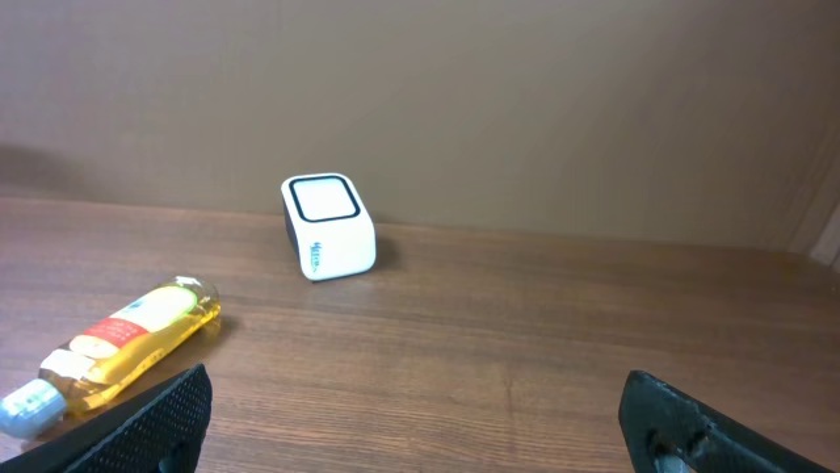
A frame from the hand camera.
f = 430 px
What forward advance puts the fingertips level with the bottle? (in mm) Tell me briefly.
160 millimetres in the pointing direction.
Which way is the bottle, left or right of the gripper jaws? Tell me briefly.
Left, judging by the image.
